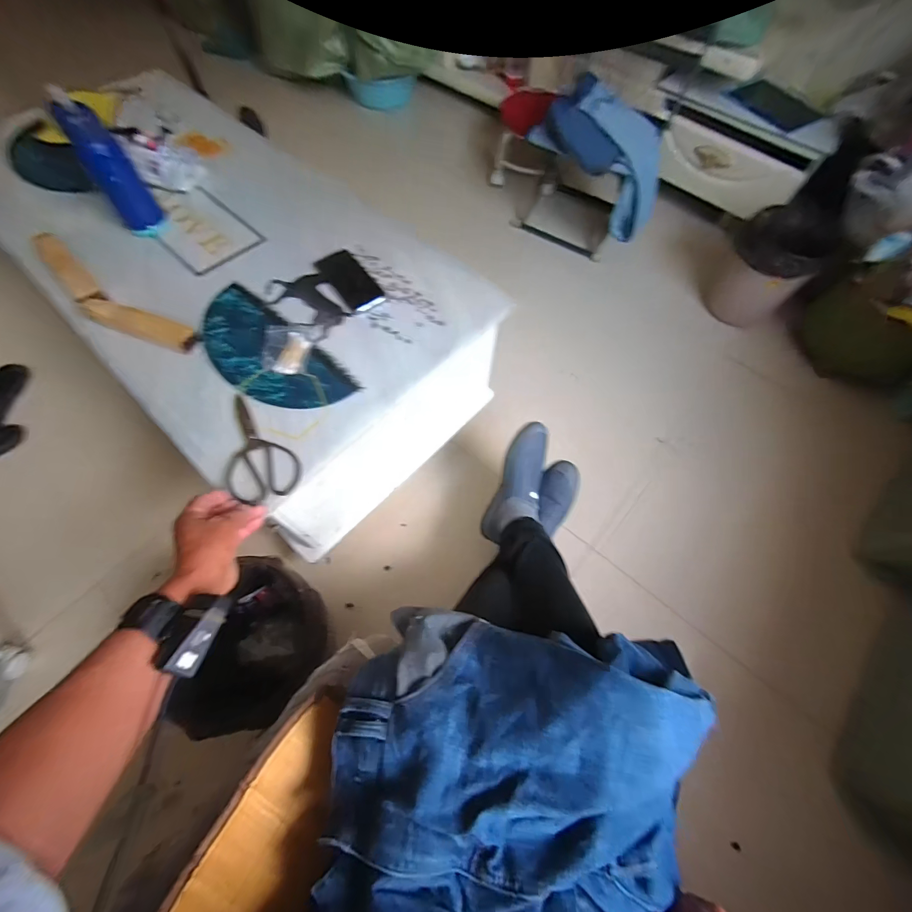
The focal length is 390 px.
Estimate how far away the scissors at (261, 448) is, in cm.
59.7
